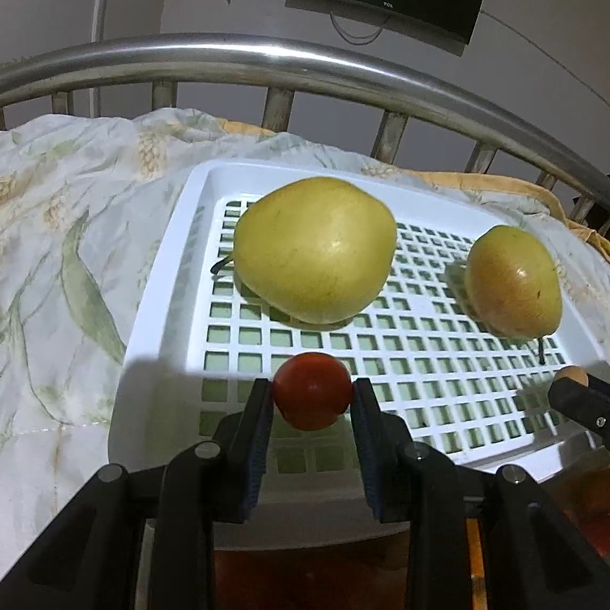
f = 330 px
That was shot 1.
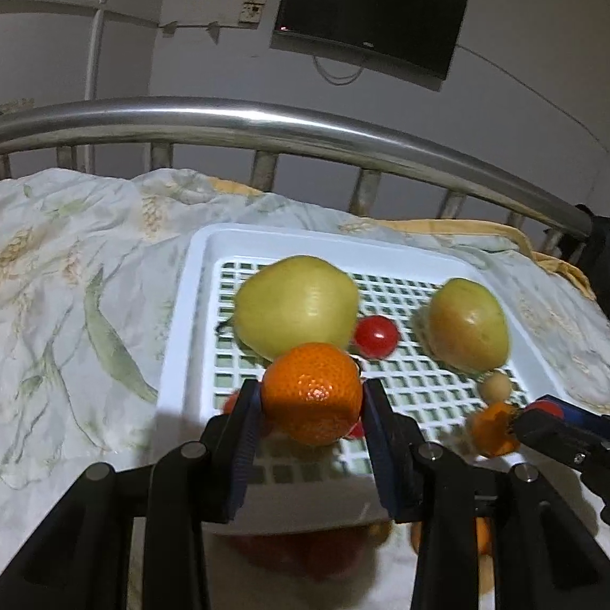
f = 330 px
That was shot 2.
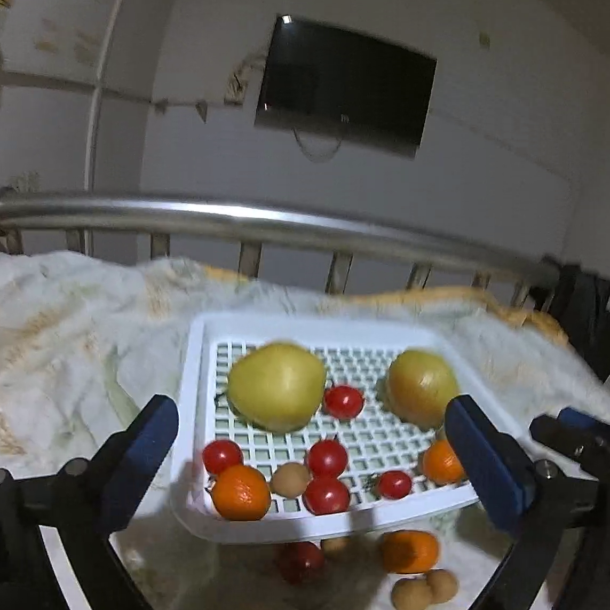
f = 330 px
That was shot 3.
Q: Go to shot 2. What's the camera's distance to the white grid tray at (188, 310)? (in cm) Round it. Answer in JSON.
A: {"result_cm": 20}
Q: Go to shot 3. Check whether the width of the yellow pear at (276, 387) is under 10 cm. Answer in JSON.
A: {"result": true}
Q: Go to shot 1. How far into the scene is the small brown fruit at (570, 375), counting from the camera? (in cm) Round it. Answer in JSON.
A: {"result_cm": 14}
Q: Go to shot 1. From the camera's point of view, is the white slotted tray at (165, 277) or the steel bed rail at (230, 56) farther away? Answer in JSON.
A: {"result": "steel bed rail"}
